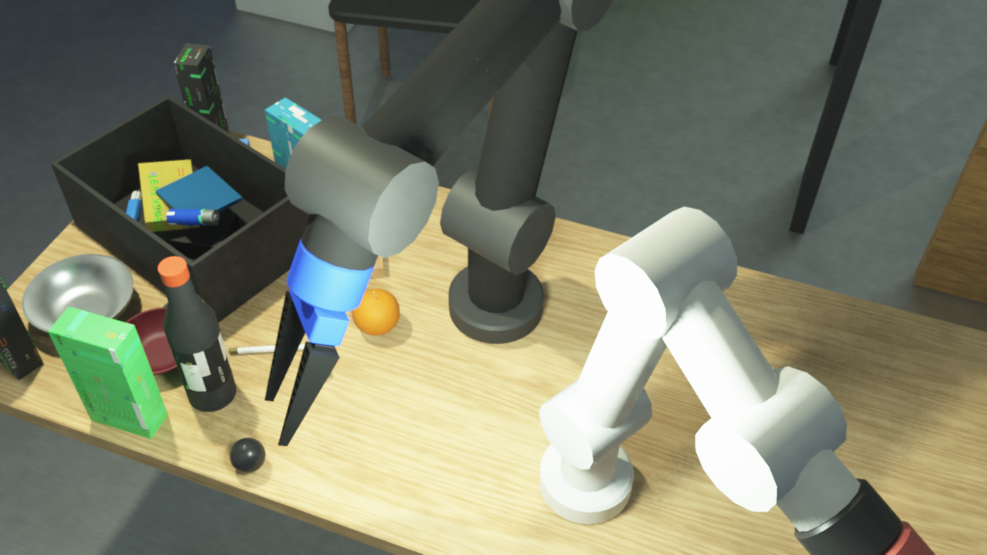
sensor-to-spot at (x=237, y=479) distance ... 1.19m
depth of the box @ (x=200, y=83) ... 1.46m
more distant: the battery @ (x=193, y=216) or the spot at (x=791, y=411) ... the battery @ (x=193, y=216)
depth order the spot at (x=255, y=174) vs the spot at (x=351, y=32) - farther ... the spot at (x=351, y=32)
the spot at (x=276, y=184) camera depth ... 1.41m
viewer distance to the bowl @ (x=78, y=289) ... 1.38m
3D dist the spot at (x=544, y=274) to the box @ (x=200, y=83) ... 0.57m
